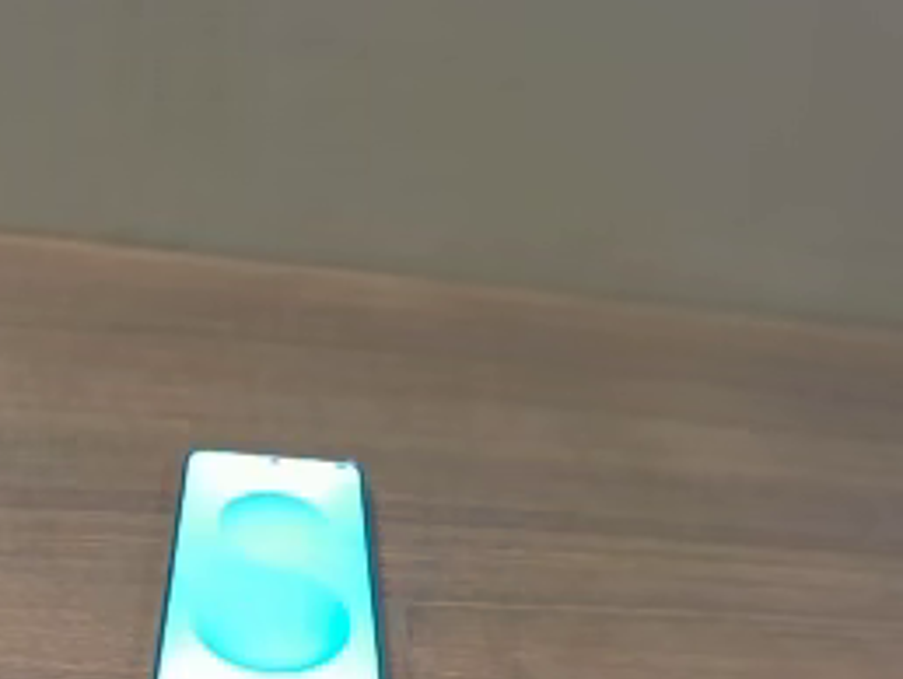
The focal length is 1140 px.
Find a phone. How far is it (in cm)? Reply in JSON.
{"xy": [274, 638], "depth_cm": 35.2}
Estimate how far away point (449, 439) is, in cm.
48.3
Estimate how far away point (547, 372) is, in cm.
54.8
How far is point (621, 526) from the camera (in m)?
0.442
